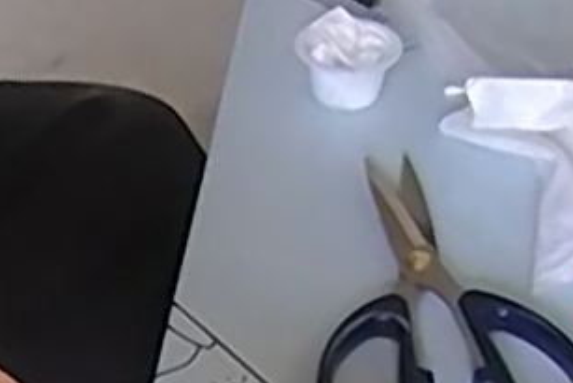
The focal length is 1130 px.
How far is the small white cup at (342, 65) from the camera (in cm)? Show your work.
Endpoints: (296, 36), (382, 85)
True span ~ 5.2 cm
Span in pixels = sqrt((382 - 296)**2 + (85 - 36)**2) = 99 px
Depth = focal length * true span / span in pixels = 1130 * 5.2 / 99 = 59.4 cm
